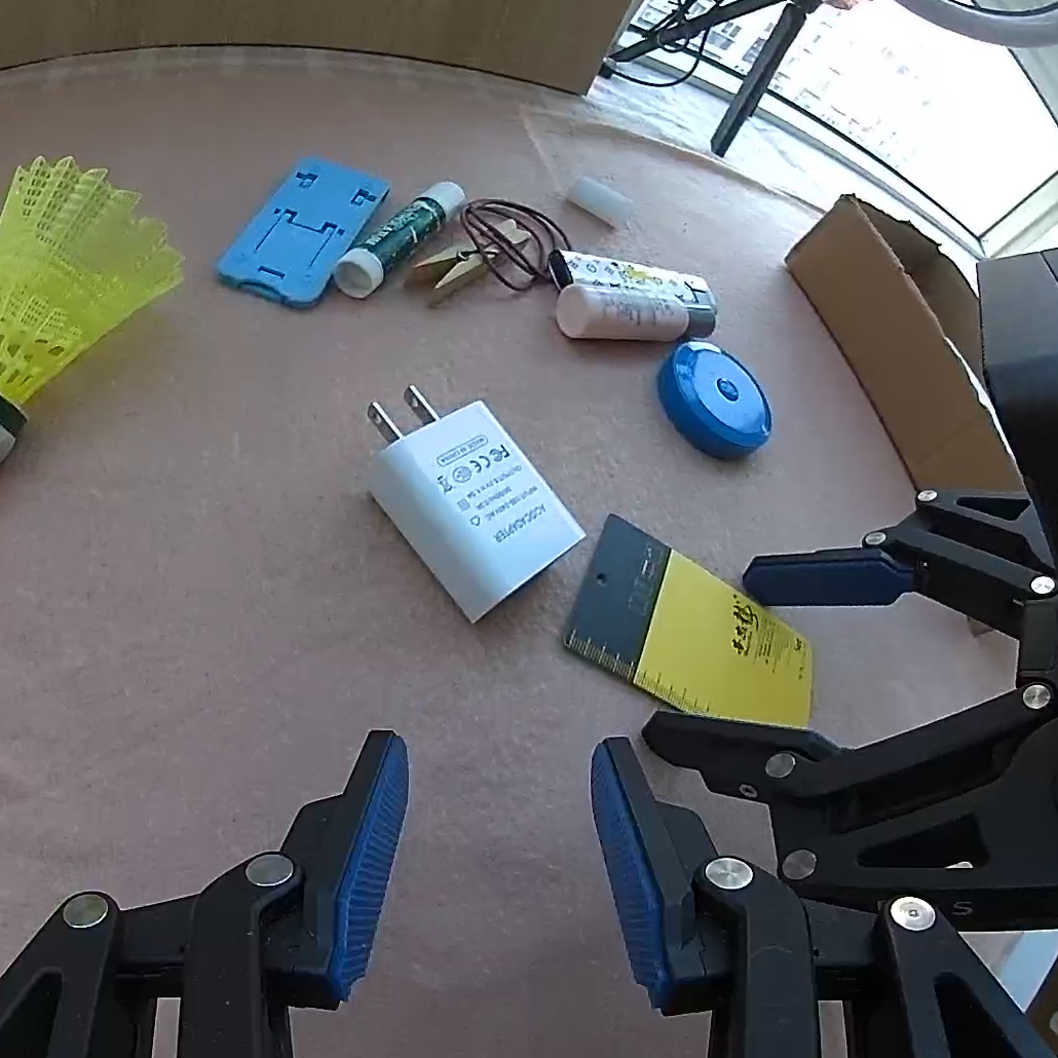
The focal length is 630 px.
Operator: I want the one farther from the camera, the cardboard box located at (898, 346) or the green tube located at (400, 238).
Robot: the cardboard box
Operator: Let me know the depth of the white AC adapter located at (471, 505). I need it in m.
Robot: around 0.151 meters
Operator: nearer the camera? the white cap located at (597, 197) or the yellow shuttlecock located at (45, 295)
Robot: the yellow shuttlecock
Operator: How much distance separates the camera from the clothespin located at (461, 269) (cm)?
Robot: around 19.8 centimeters
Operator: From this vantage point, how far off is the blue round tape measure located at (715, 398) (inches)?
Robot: around 8.7 inches
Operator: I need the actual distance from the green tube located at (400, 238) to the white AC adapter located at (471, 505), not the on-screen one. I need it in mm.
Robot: around 108 millimeters
